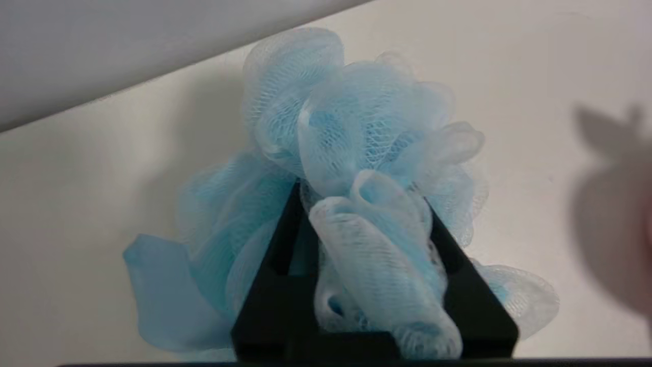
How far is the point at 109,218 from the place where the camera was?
16.8 centimetres

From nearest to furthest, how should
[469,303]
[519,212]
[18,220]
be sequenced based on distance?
1. [469,303]
2. [18,220]
3. [519,212]

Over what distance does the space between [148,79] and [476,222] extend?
0.671 ft

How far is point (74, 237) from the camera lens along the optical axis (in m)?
0.165

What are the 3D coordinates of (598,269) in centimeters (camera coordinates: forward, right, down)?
(19.8, 16.7, 5.1)

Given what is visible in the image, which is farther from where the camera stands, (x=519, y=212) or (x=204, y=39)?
(x=519, y=212)

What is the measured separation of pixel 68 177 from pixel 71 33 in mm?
74

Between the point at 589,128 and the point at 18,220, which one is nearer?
the point at 18,220

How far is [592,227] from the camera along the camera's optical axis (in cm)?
20.2

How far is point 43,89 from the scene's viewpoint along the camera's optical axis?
154 millimetres

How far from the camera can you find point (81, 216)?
0.546 feet

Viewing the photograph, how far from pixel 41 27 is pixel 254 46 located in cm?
9.4

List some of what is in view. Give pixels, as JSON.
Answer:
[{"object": "blue bath pouf", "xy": [356, 128]}]

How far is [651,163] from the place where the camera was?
8.49 inches

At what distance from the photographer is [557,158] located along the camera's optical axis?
0.678 ft

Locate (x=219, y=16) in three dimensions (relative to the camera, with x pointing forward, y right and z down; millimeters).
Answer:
(162, -53, -84)

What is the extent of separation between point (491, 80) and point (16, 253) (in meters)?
0.282

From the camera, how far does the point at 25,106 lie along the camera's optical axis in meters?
0.159
